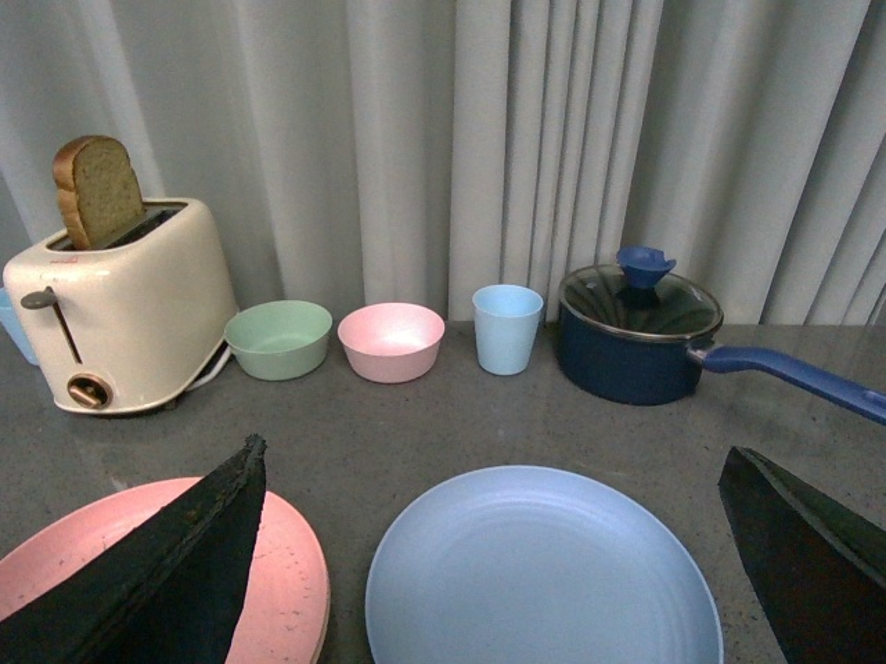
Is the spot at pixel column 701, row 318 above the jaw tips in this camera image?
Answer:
yes
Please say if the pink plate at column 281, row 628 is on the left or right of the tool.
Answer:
left
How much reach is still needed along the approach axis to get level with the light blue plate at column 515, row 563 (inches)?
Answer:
around 7.4 in
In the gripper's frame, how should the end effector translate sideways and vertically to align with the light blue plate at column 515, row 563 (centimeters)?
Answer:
right 4.4 cm and down 27.2 cm
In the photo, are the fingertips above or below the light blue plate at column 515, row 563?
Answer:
above
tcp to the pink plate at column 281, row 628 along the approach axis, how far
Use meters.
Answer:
around 0.132 m
